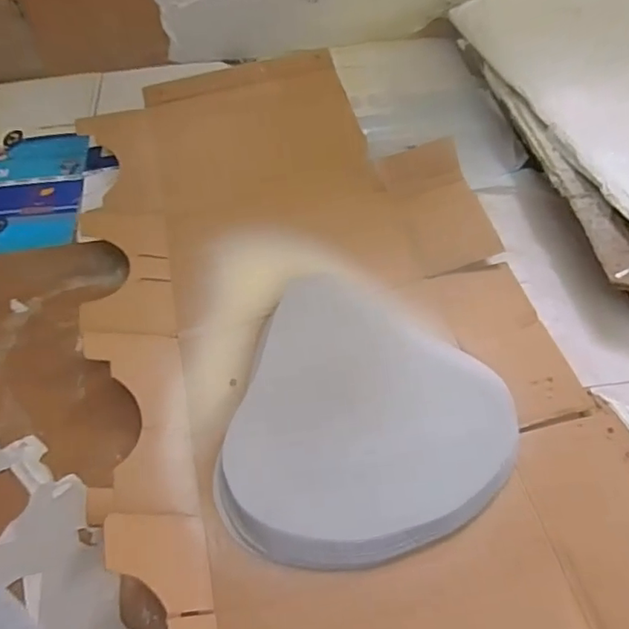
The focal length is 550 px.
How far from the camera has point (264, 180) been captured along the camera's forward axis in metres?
0.875

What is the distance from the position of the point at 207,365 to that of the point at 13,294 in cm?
33.5

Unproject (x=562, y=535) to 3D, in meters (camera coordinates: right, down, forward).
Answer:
(0.265, 0.237, 0.585)

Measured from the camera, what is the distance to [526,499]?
1.985 ft

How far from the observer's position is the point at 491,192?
88.3 cm

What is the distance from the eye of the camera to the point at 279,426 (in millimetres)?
609

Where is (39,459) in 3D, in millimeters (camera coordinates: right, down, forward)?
(-336, 177, 668)

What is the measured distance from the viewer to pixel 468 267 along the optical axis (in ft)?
2.581

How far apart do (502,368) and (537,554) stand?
224 mm

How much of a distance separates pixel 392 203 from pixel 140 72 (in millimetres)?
660

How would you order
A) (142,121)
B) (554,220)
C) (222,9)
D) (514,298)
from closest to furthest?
1. (514,298)
2. (554,220)
3. (142,121)
4. (222,9)

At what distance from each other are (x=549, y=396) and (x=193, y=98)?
0.747 meters

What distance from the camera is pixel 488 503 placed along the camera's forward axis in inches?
23.74

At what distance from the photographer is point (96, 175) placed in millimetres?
952

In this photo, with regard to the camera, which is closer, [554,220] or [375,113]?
[554,220]

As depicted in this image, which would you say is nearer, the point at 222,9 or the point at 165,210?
the point at 165,210

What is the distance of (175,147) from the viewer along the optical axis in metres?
0.917

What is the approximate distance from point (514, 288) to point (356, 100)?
52.2 cm

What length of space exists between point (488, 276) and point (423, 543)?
14.99 inches

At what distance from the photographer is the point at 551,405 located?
0.671 m

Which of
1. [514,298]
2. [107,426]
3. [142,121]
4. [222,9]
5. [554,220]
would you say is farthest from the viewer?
[222,9]

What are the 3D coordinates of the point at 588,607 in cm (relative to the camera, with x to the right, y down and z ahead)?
(27.4, 29.4, 54.7)
